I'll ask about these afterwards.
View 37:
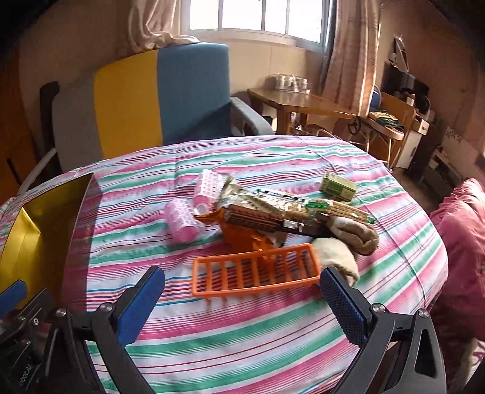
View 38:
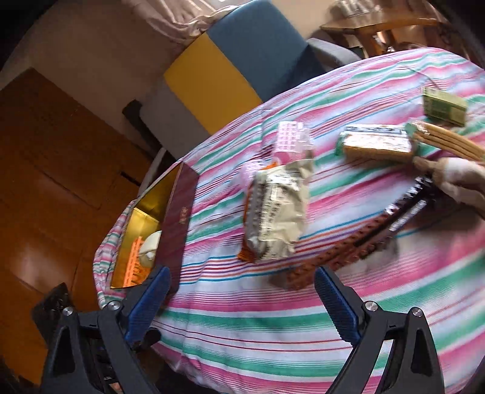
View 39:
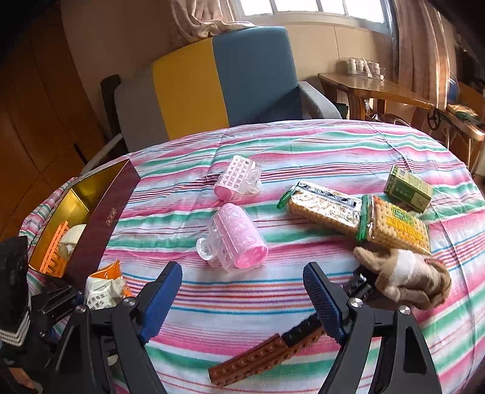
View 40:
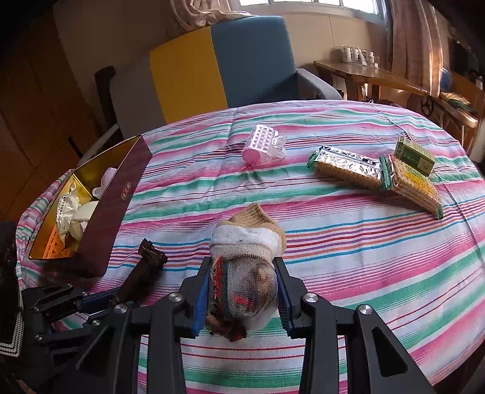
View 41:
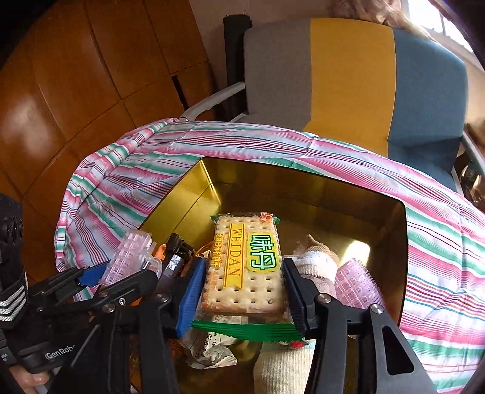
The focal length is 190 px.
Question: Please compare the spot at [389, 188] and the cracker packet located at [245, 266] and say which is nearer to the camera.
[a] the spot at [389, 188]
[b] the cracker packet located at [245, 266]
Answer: b

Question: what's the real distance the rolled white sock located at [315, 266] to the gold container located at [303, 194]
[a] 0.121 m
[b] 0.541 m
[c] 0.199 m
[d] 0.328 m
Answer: a

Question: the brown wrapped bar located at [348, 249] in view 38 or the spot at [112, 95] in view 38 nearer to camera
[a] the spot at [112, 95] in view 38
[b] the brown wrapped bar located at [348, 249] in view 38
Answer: b

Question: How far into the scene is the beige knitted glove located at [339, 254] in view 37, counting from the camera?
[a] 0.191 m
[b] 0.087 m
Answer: a

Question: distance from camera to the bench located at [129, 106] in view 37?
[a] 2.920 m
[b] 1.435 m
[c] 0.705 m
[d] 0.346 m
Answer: c

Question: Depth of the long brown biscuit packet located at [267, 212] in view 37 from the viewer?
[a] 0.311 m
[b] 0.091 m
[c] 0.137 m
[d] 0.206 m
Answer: d

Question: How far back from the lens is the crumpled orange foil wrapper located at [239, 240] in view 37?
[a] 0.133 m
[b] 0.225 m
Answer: b

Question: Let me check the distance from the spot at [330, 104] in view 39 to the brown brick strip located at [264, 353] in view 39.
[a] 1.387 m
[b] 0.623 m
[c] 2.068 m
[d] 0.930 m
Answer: b

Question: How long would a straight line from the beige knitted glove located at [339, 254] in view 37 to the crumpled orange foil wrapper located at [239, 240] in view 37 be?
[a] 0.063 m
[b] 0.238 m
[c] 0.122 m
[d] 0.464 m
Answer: c

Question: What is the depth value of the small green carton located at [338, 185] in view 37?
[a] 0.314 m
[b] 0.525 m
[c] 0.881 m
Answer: a

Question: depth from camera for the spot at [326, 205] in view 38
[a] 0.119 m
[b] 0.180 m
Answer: b

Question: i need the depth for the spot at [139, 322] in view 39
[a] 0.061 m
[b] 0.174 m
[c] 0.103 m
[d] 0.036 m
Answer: a

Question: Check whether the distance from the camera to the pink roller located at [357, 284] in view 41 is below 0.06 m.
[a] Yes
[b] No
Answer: b

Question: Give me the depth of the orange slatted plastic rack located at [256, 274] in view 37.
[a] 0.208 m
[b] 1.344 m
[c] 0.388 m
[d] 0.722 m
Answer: a

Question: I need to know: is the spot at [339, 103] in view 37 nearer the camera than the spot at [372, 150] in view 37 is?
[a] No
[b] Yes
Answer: b

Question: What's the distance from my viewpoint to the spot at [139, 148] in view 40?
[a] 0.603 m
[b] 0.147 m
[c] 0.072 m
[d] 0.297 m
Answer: d

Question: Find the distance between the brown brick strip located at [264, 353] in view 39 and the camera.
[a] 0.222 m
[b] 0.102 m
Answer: b

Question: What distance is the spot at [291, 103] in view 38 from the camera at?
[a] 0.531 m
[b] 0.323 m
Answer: b

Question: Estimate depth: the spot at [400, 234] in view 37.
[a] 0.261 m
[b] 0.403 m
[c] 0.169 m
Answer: a

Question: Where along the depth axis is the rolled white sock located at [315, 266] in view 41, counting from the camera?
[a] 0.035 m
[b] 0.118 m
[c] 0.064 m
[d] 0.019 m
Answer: b

